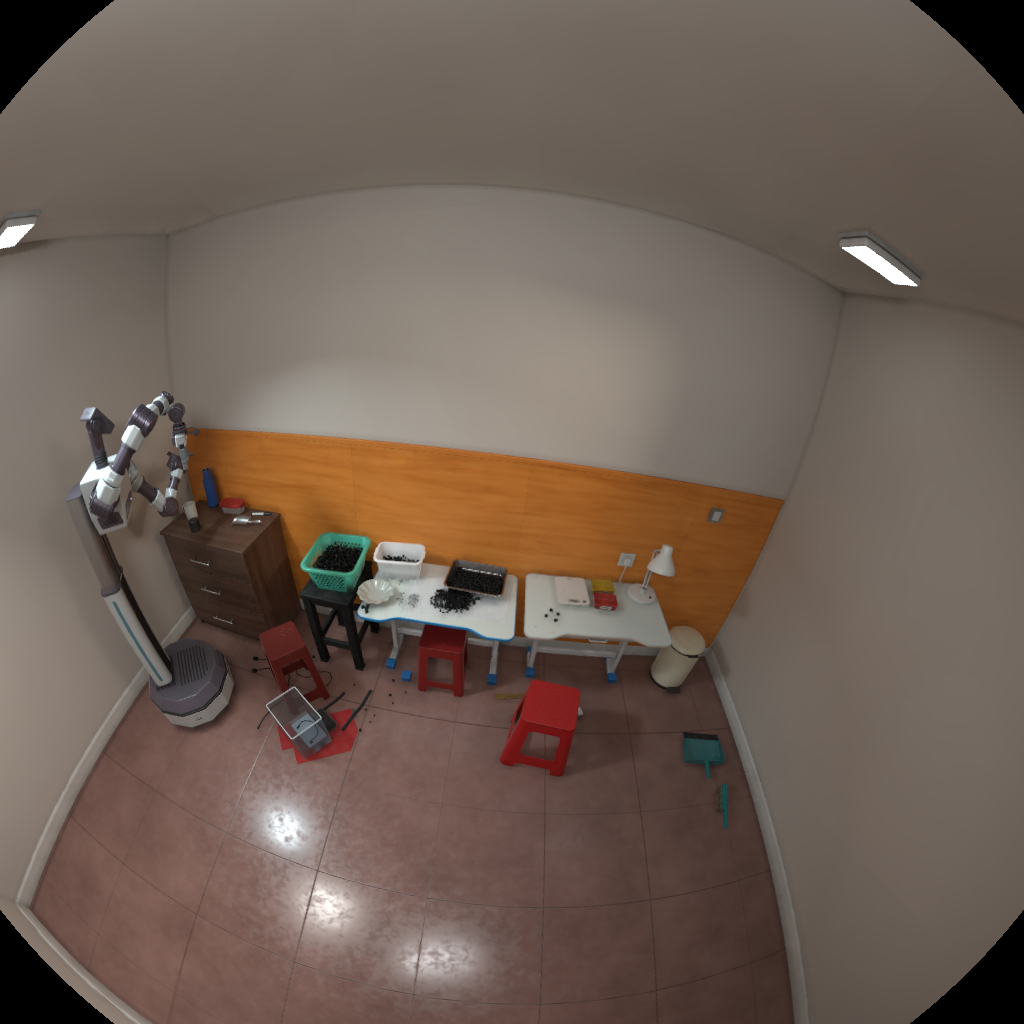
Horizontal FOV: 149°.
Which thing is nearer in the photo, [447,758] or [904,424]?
[904,424]

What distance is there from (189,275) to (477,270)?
1663mm

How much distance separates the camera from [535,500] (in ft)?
6.299

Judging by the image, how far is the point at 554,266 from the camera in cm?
139.6

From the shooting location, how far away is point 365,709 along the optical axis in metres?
1.852

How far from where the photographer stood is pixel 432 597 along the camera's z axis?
1852 mm

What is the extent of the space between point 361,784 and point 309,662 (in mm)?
668

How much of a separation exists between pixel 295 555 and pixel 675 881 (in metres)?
2.773

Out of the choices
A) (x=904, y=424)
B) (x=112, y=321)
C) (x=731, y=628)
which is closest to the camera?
(x=904, y=424)

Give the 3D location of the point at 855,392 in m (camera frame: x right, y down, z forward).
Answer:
(1.631, -0.567, 1.286)

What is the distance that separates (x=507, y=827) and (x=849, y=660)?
1.714 metres

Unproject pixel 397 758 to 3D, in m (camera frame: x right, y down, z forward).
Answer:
(-0.575, 1.239, 1.637)

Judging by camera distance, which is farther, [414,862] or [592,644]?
[592,644]

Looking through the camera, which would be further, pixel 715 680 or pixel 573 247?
pixel 715 680

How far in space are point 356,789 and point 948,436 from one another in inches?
115.02

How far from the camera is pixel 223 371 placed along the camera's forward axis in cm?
163.3

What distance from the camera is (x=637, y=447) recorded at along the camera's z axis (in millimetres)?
1769

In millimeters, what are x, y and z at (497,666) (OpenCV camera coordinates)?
(-89, 948, 2271)

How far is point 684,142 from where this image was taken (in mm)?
596

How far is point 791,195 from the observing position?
64.5cm

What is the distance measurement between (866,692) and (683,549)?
4.104ft

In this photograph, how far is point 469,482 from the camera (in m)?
1.890

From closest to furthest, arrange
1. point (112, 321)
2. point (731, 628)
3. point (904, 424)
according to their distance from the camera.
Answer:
point (904, 424)
point (112, 321)
point (731, 628)
